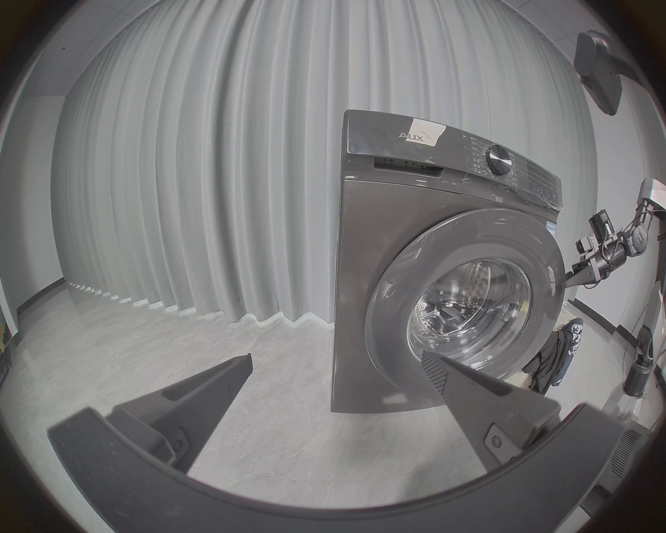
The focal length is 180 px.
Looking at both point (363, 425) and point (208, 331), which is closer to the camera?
point (363, 425)

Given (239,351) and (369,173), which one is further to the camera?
(239,351)

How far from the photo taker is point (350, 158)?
0.841ft

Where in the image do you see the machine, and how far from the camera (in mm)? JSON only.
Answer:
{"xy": [339, 360], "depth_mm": 415}

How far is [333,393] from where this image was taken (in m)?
0.473

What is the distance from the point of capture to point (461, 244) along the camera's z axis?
0.275m

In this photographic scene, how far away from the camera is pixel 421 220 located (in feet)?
0.952

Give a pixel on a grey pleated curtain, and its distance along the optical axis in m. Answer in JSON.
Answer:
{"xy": [207, 174], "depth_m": 0.682}

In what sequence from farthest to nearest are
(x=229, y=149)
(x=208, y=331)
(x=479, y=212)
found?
(x=208, y=331), (x=229, y=149), (x=479, y=212)

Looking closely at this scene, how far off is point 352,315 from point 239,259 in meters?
0.740

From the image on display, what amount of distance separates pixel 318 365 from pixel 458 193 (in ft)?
2.596

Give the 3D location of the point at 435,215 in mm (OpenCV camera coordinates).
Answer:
(181, -89, 285)

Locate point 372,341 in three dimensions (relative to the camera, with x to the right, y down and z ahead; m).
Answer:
(0.081, 0.154, 0.350)

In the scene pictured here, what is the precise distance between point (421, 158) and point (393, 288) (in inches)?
8.75

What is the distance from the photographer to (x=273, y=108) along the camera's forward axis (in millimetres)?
623

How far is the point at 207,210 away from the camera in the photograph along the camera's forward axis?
2.448ft

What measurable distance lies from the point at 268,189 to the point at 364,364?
2.625 feet

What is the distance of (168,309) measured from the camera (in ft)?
3.155

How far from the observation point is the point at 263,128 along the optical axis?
68.3 centimetres
